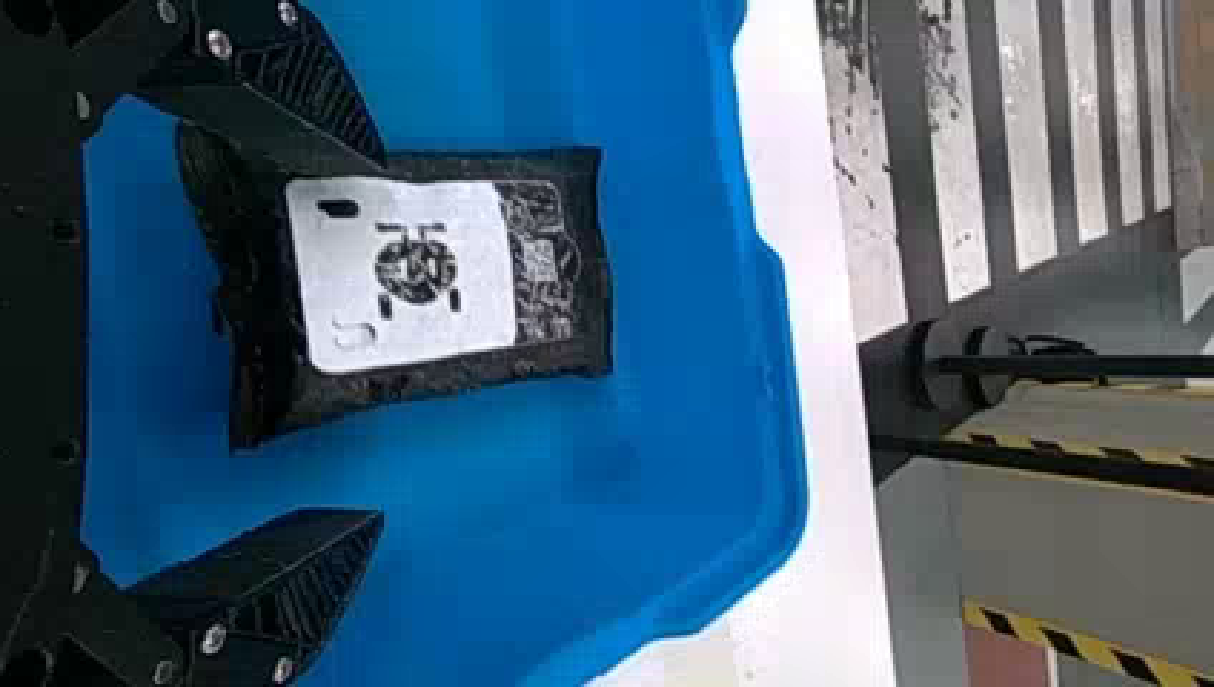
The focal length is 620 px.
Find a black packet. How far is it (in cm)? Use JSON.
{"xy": [430, 293], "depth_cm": 19.2}
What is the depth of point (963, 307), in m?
2.332
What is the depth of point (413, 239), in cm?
18.9
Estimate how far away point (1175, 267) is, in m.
4.917
